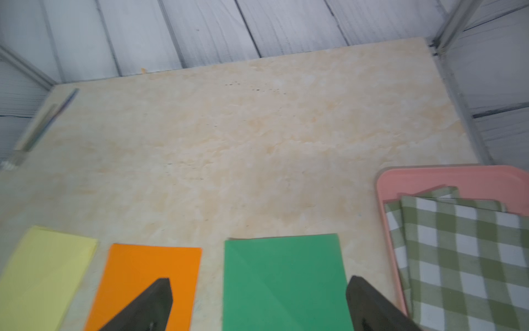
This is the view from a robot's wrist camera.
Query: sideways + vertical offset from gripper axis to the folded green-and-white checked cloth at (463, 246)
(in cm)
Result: Move the gripper 27.6 cm to the right and 10.8 cm down.
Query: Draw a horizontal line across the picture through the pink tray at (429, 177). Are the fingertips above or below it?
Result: In the picture, the fingertips are below the pink tray at (429, 177).
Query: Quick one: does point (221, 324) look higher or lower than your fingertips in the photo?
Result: In the photo, point (221, 324) appears lower than the fingertips.
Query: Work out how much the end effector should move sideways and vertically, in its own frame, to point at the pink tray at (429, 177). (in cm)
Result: In the end effector's frame, pointing the fingers straight at the pink tray at (429, 177) calls for a shift of 28.0 cm to the right and 5.6 cm down.
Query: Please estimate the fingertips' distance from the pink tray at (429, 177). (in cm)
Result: About 35.8 cm.
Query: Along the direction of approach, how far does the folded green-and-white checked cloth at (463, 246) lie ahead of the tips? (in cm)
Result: It's 12.5 cm.
